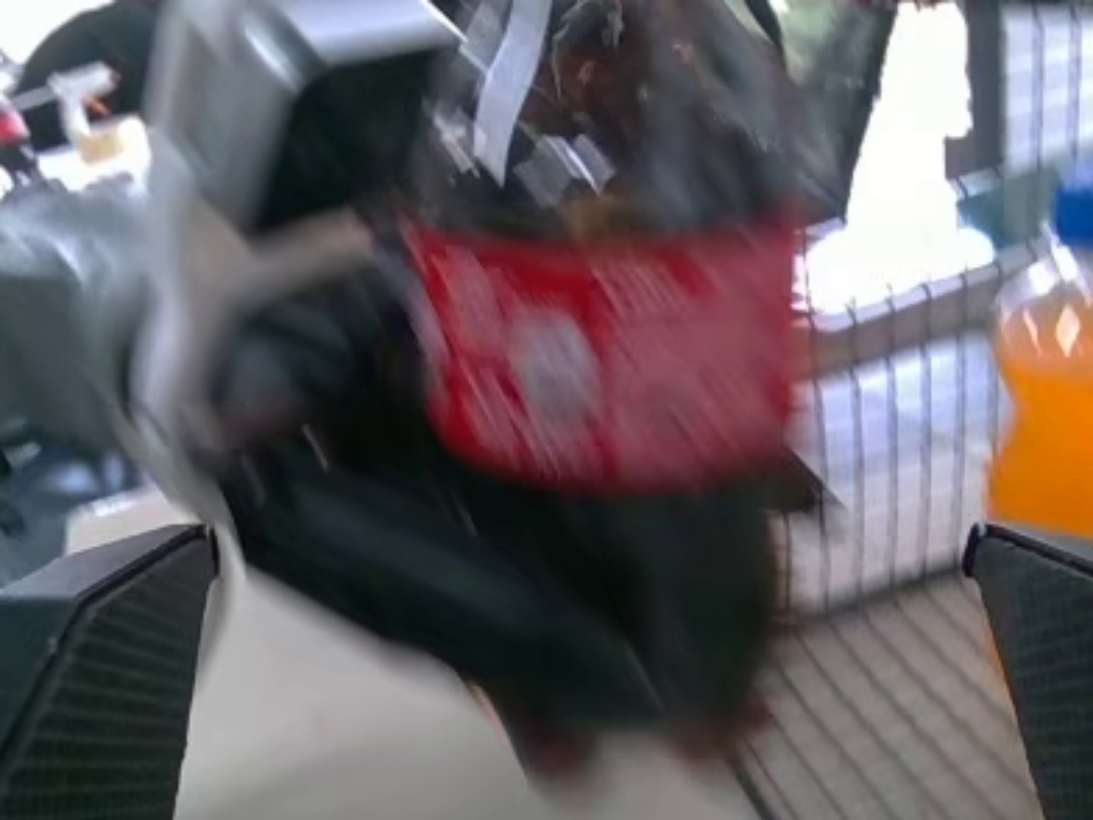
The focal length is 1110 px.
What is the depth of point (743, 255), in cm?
13.7
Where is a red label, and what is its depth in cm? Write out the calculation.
Location: (598, 366)
Edges: (428, 360), (796, 357)
Apparent span = sqrt((796 - 428)**2 + (360 - 357)**2) = 368 px
Actual span ~ 4.9 cm
Depth = focal length * actual span / apparent span = 1110 * 4.9 / 368 = 14.8 cm
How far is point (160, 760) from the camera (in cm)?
8.6
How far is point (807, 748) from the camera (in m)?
0.35
